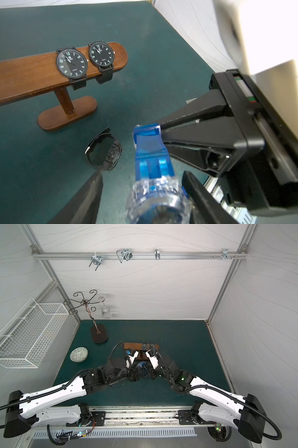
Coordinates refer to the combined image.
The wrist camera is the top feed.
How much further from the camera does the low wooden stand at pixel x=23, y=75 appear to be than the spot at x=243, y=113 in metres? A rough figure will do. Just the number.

0.05

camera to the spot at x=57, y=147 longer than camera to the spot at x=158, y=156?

Yes.

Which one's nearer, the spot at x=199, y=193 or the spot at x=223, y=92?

spot at x=199, y=193

